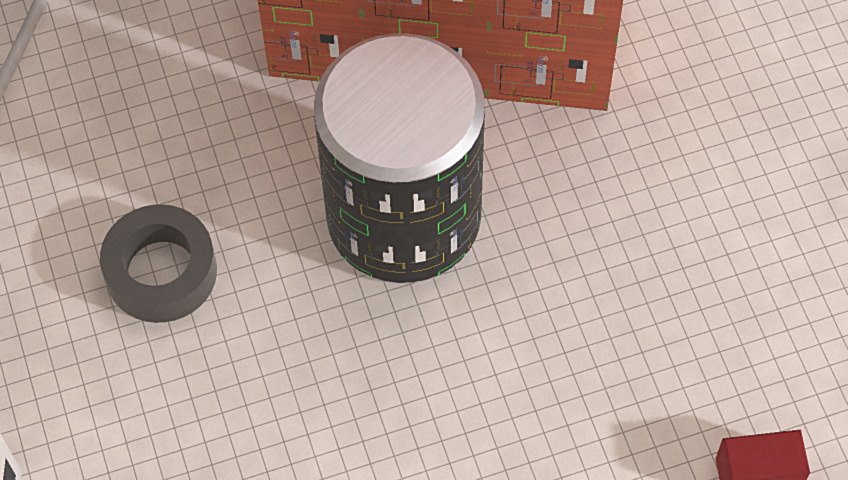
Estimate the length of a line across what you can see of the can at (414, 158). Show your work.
True size ≈ 7.1 cm
Opposite edges: (319, 158), (482, 158)
Size in the image = 482 - 319 = 163 px
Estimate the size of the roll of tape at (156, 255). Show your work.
True size ≈ 5.6 cm
Opposite edges: (139, 208), (179, 318)
Size in the image = √((179 - 139)² + (318 - 208)²) = 117 px
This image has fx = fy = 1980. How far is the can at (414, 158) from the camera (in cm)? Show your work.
Depth = focal length × true size / size in the image = 1980 × 7.1 / 163 = 86.2 cm
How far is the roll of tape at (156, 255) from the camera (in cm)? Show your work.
Depth = focal length × true size / size in the image = 1980 × 5.6 / 117 = 94.8 cm
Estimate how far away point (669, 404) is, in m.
0.91
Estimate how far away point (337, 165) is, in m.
0.85
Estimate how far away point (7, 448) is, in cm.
86.5
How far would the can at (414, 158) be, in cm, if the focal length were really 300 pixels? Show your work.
Depth = focal length × true size / size in the image = 300 × 7.1 / 163 = 13.1 cm
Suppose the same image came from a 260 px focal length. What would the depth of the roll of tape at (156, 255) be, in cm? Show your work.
Depth = focal length × true size / size in the image = 260 × 5.6 / 117 = 12.4 cm
